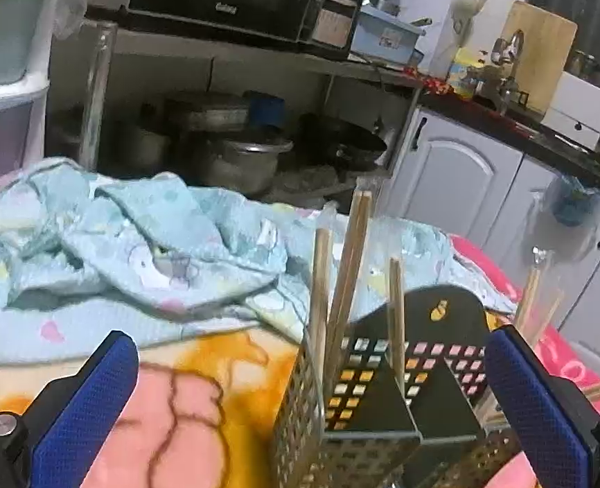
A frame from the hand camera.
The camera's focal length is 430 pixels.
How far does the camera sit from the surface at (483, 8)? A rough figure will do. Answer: 5ft
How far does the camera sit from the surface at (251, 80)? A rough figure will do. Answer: 4ft
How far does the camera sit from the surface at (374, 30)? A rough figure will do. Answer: 4ft
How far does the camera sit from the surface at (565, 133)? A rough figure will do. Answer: 5ft
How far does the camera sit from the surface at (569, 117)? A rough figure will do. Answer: 5ft
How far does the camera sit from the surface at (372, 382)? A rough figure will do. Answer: 1ft
